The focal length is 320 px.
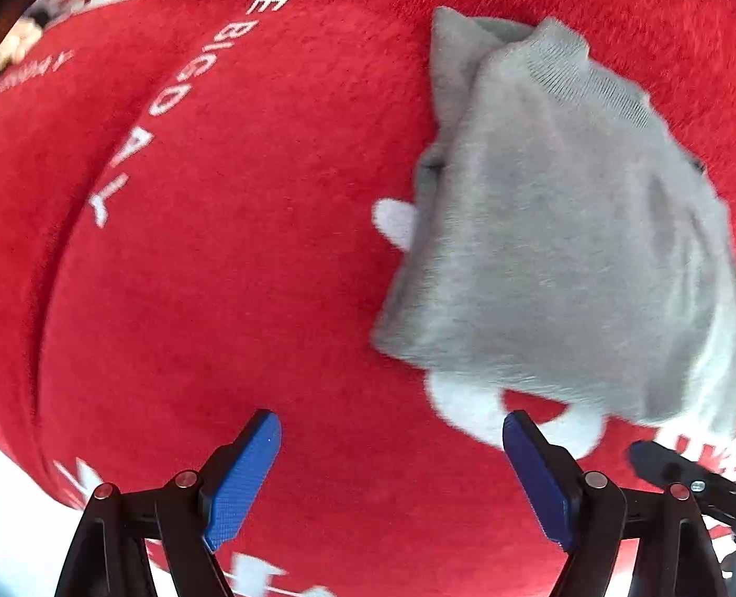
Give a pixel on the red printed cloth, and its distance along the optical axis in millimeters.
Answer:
(220,293), 138 millimeters

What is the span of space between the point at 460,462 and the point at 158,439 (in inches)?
6.12

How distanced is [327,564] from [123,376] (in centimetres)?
14.6

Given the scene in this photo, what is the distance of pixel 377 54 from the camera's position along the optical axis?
0.590 ft

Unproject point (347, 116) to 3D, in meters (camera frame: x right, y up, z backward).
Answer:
(-0.013, 0.105, -0.164)

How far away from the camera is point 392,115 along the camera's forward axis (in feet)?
0.55

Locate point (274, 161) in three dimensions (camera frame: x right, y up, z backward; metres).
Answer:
(-0.049, 0.072, -0.153)

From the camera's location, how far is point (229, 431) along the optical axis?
0.13 metres

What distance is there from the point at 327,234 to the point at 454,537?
0.571ft

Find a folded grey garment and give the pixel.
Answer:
(560, 241)

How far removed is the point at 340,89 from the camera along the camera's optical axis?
0.17 metres

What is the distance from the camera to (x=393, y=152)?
16.1 centimetres

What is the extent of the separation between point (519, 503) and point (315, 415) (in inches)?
5.05

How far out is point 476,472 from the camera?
5.63 inches

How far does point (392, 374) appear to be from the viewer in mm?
144

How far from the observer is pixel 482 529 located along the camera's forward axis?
0.457 ft
